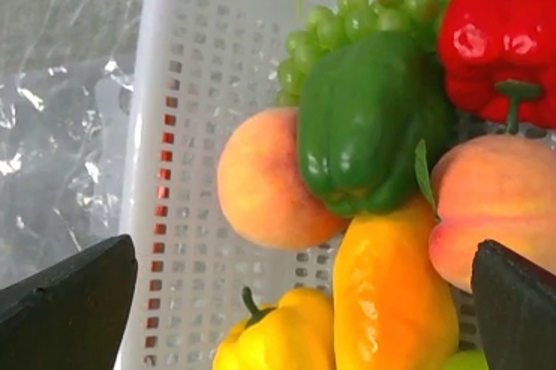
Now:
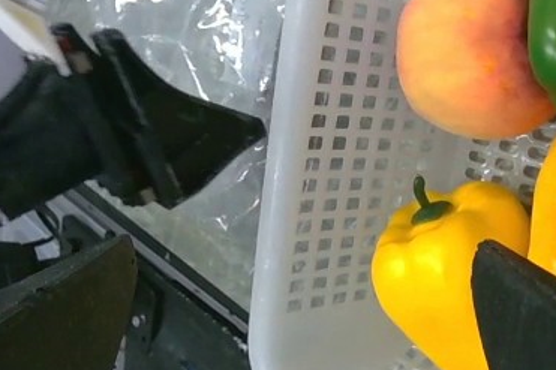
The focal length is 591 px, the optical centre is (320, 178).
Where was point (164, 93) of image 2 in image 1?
moved
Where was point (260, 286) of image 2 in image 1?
out of view
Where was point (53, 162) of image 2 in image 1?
moved
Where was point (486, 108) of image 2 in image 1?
[282, 219]
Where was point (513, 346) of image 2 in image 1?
on the gripper
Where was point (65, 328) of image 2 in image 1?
on the gripper
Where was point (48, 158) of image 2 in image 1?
moved
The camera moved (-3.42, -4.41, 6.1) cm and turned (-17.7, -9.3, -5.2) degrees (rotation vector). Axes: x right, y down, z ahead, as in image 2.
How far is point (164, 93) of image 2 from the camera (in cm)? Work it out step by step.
Same point in image 1: it moved, so can't triangulate
Depth by eye ~ 31.6 cm
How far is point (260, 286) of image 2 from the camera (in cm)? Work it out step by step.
Same point in image 1: out of view, so can't triangulate
Depth by eye ~ 28.7 cm
